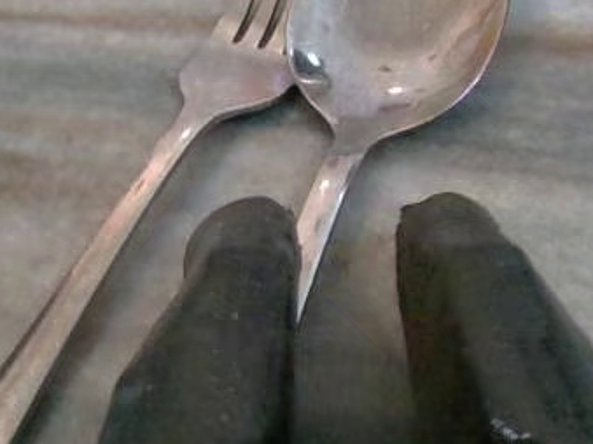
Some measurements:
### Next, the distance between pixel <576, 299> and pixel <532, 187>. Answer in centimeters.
About 2.0 centimeters.

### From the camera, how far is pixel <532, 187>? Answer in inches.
Estimated at 4.3 inches.

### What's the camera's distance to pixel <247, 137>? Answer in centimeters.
Maybe 12.6 centimeters.

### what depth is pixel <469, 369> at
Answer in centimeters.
Somewhere near 6.6 centimeters.

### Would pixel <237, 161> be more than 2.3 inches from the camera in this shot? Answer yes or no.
yes

